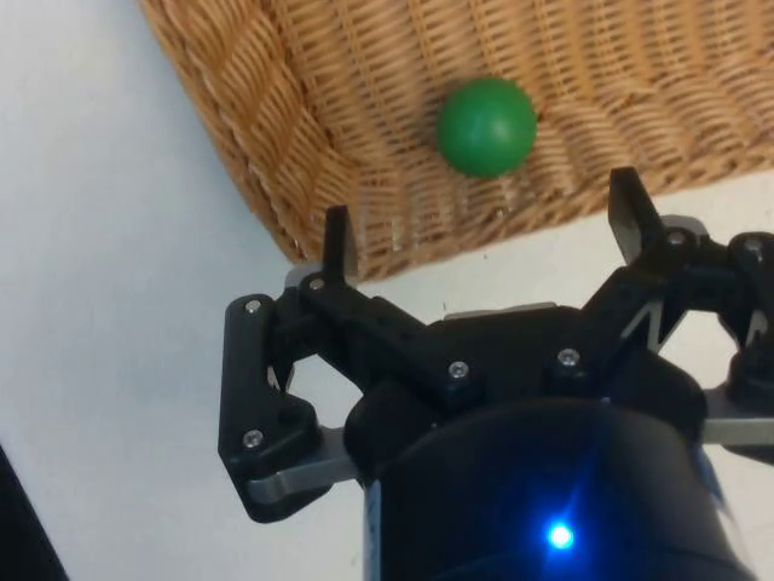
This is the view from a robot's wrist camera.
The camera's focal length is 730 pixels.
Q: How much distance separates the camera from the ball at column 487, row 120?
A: 314 mm.
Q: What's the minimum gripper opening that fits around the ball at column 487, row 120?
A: 43 mm.
